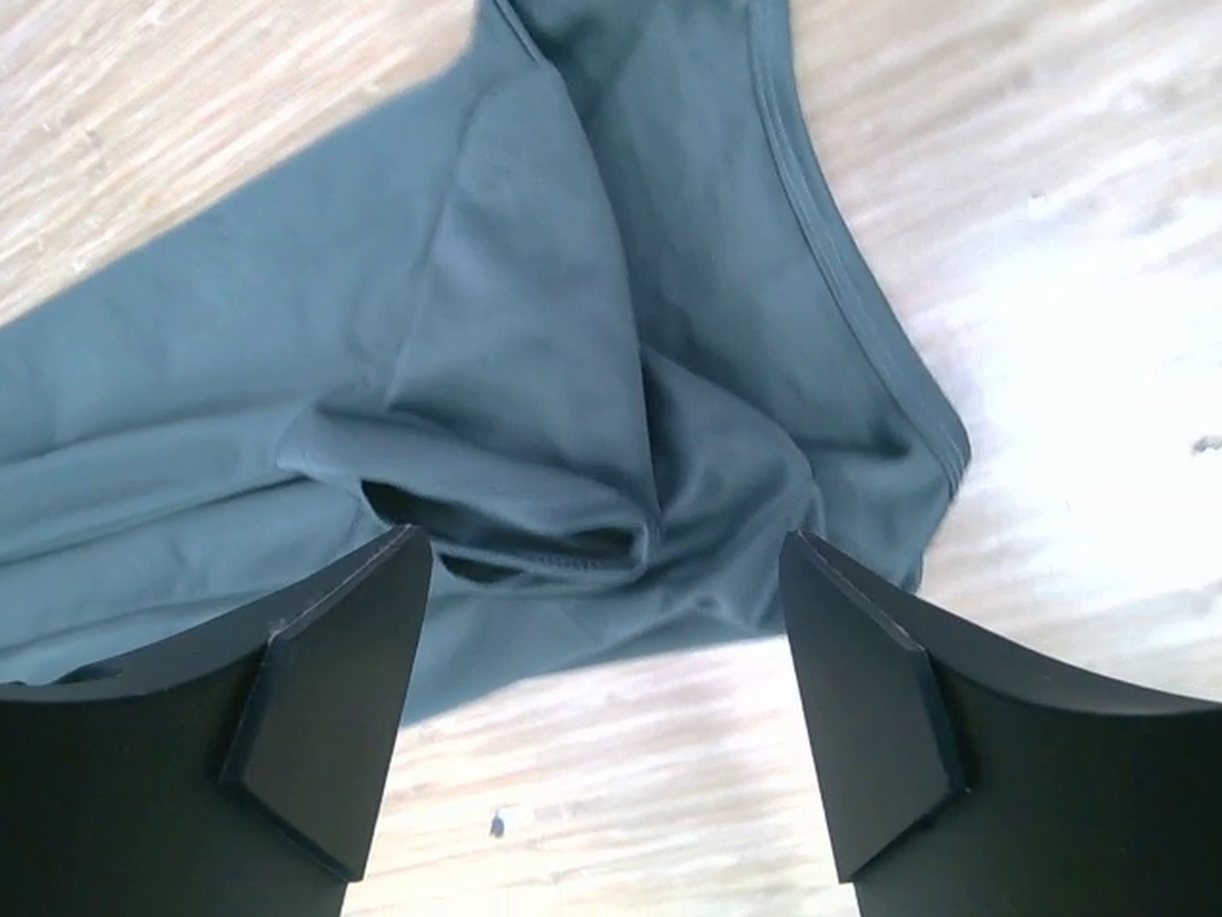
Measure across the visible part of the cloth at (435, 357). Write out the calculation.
Real span ≈ 21.2 cm
Endpoints: (376, 109), (512, 681)
Apparent span = √((512 − 376)² + (681 − 109)²) = 588 px
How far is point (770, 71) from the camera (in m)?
0.22
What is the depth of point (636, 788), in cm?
28.5
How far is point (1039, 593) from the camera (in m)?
0.23
